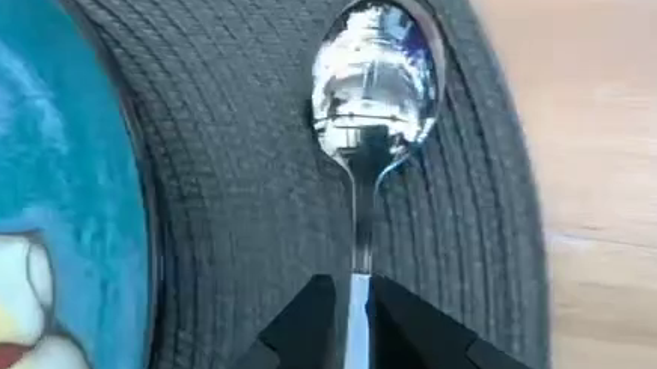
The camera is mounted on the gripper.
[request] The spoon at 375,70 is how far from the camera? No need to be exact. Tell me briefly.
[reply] Looks like 124 mm.
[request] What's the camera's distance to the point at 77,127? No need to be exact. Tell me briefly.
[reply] It's 145 mm away.
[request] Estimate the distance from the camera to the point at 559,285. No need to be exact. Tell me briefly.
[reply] That's 120 mm.
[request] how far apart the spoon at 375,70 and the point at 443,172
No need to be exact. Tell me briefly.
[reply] About 31 mm apart.
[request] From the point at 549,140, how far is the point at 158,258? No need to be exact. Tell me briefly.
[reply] It comes to 109 mm.
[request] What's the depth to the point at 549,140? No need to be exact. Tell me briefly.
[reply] The depth is 125 mm.
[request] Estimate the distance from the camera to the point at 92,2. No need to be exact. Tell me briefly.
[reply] 155 mm from the camera.
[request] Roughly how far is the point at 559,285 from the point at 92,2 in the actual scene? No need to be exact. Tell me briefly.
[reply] Best guess: 159 mm.
